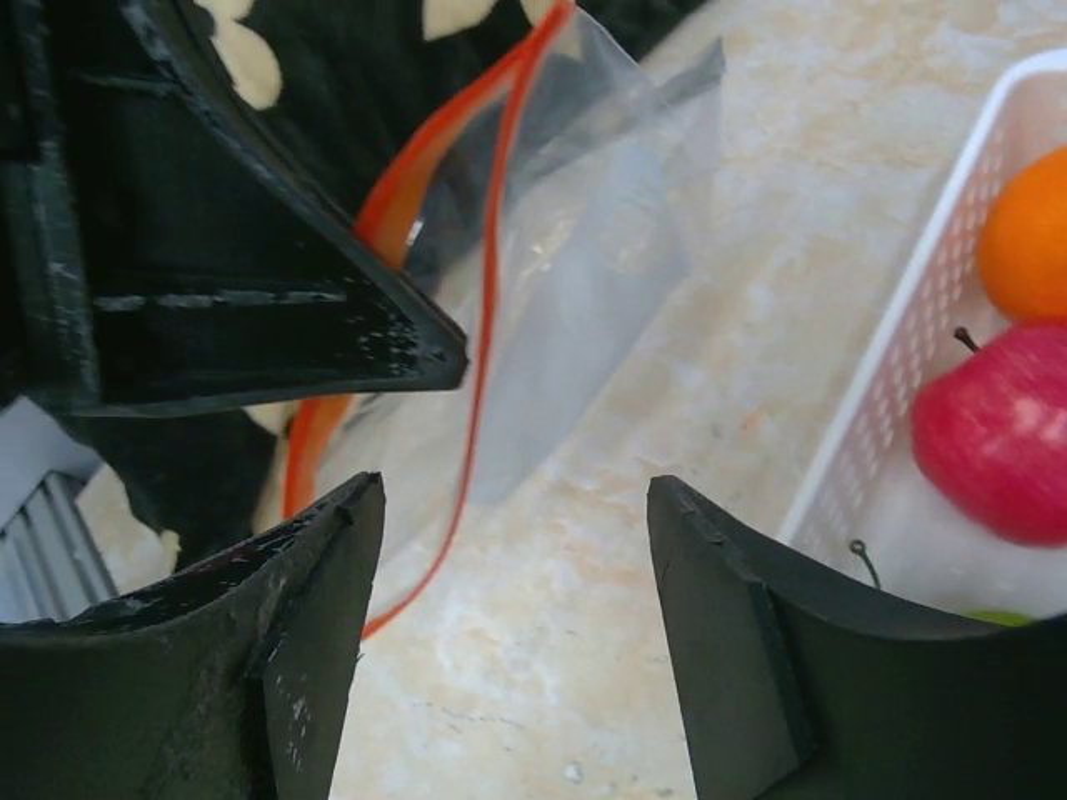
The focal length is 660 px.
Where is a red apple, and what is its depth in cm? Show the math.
Pixel: (991, 417)
Edge pixels: (989, 344), (989, 527)
Span in the image = 527 - 344 = 183 px
True span ~ 6.5 cm
Depth = focal length * true span / span in the image = 660 * 6.5 / 183 = 23.4 cm
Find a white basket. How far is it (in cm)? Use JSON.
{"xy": [864, 490], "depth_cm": 27.1}
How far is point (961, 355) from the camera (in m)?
0.293
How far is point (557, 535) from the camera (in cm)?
35.2
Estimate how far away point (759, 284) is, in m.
0.358
